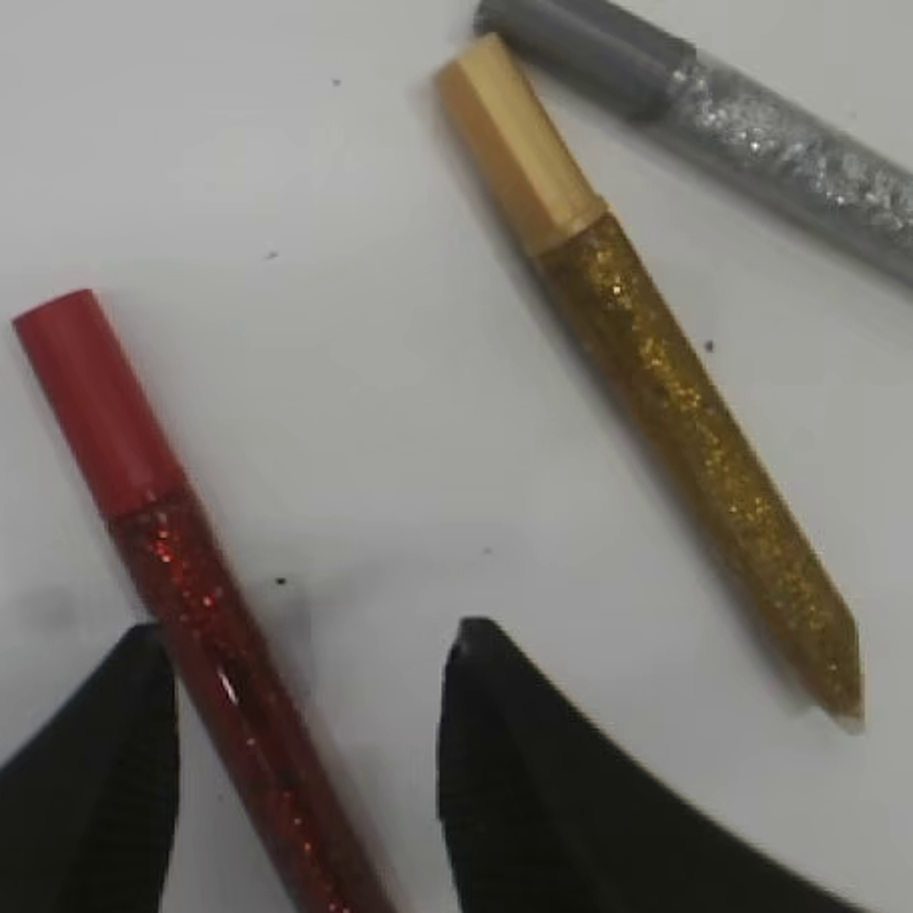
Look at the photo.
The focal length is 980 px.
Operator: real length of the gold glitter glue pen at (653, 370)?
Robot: 13.0 centimeters.
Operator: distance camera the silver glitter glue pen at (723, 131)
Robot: 15.5 centimeters.
